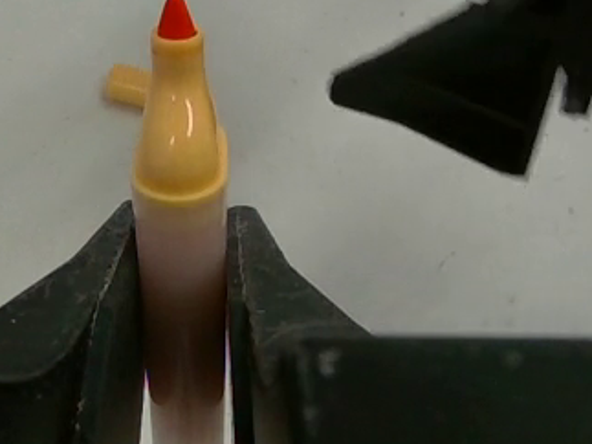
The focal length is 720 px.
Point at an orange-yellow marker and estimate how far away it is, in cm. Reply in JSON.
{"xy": [180, 162], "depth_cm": 10.1}
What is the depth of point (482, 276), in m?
0.48
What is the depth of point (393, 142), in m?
0.51
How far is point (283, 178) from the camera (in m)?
0.47
